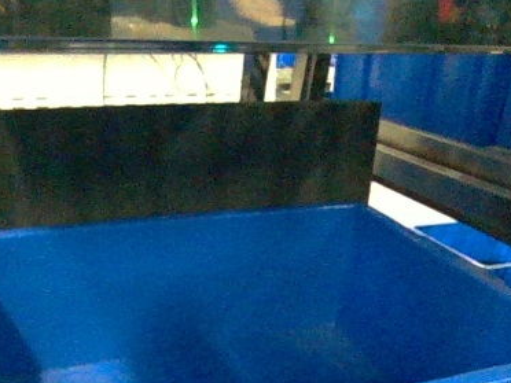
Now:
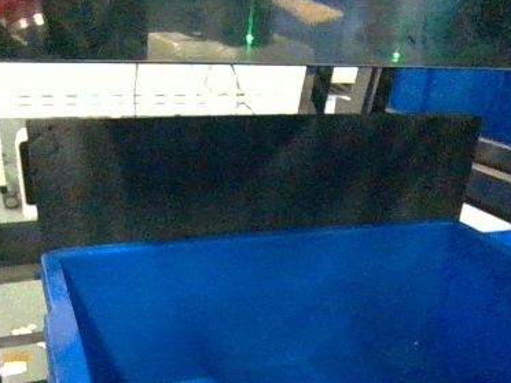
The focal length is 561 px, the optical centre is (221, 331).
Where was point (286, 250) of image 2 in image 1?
[190, 233]
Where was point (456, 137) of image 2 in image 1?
[356, 123]
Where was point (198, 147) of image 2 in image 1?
[93, 135]
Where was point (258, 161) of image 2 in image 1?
[156, 147]
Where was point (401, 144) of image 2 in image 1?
[300, 130]
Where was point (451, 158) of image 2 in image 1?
[353, 143]
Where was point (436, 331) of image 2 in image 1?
[350, 311]
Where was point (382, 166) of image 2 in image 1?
[283, 151]
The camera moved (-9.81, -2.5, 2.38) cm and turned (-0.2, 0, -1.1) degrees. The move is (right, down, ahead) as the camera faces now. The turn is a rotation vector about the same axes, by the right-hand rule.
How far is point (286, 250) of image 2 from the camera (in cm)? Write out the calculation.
Same point in image 1: (190, 233)
Lens distortion: small
Without the rotation = (190, 233) rotated by (0.2, 0, 1.1) degrees = (192, 230)
Shift in x = 192 - 286 = -94 px
Pixels from centre = 192 - 221 = -29 px
Depth = (focal length * move right - pixels from centre * move ahead) / shift = (561 * (-9.81) - (-29) * 2.38) / (-94) = (-5503.41 - (-69.02)) / (-94) = -5434.39 / (-94) = 57.8 cm
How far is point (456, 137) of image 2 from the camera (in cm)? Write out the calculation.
Same point in image 1: (356, 123)
Lens distortion: small
Without the rotation = (356, 123) rotated by (0.2, 0, 1.1) degrees = (360, 123)
Shift in x = 360 - 456 = -96 px
Pixels from centre = 360 - 221 = 139 px
Depth = (focal length * move right - pixels from centre * move ahead) / shift = (561 * (-9.81) - 139 * 2.38) / (-96) = (-5503.41 - 330.82) / (-96) = -5834.23 / (-96) = 60.8 cm
